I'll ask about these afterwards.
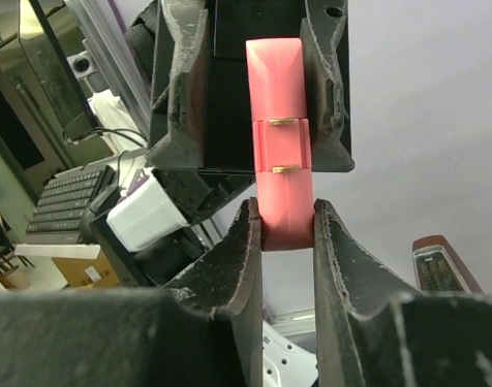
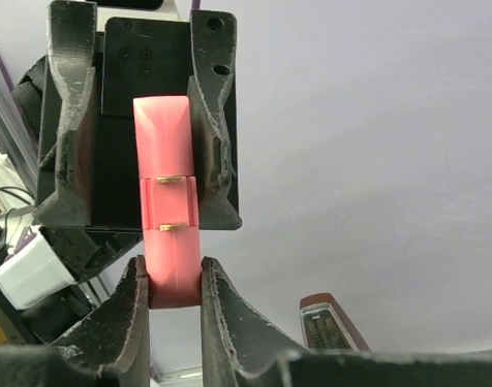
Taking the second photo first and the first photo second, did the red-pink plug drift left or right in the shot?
Right
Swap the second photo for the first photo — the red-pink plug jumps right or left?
Right
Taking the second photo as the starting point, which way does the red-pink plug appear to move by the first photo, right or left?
Right
